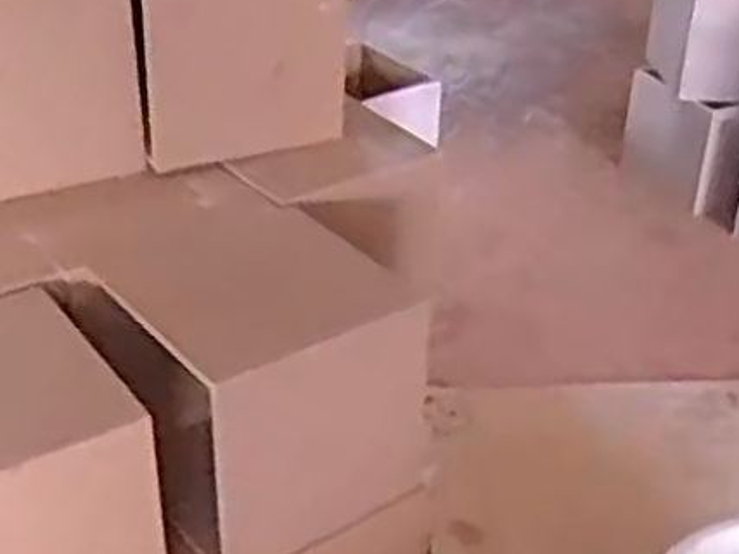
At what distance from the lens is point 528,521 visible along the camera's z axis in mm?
681

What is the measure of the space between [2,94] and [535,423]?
1.309 ft

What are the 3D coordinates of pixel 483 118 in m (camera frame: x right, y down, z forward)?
(0.127, -0.171, 1.198)

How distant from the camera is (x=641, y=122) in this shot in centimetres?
105.2

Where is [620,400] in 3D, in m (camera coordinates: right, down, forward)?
(0.185, 0.090, 0.798)

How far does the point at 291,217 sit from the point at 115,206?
0.279 feet

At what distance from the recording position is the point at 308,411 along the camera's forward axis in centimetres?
50.0

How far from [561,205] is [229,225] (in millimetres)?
531

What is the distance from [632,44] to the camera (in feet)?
4.480

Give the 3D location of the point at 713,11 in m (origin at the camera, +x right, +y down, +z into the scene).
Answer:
(0.307, -0.237, 0.957)

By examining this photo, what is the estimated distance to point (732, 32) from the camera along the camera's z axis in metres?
0.952

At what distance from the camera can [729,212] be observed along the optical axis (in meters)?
0.991

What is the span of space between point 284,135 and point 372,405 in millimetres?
190

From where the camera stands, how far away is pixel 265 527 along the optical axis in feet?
1.688

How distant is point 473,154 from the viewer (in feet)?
3.606

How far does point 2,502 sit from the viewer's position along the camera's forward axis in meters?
0.422
